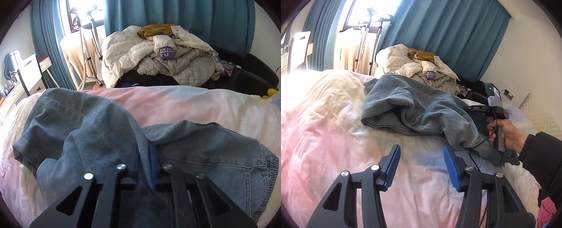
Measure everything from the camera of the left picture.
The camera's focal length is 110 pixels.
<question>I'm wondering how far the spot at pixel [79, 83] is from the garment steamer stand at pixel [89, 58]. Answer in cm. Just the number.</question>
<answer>30.7</answer>
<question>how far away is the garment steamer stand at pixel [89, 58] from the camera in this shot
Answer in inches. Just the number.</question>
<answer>35.3</answer>
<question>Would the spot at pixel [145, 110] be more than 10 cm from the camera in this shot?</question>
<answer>Yes</answer>
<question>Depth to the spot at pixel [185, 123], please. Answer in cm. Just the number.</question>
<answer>14.4</answer>
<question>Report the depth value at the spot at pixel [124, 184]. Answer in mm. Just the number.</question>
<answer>66</answer>
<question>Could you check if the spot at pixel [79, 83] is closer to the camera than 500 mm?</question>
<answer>No</answer>
